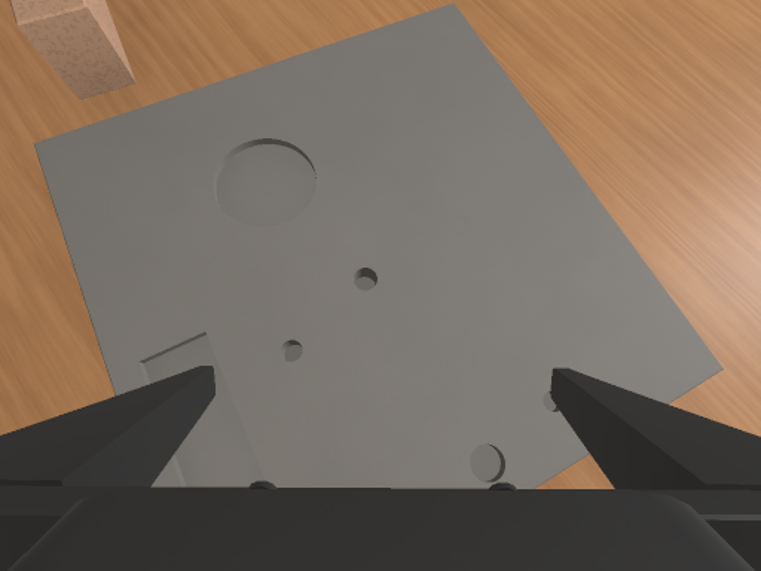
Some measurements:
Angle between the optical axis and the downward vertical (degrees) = 19
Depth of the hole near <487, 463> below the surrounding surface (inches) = 0.2
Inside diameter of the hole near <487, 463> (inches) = 0.5
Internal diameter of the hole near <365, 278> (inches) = 0.4
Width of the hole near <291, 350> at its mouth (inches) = 0.3
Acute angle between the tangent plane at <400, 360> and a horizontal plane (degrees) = 0
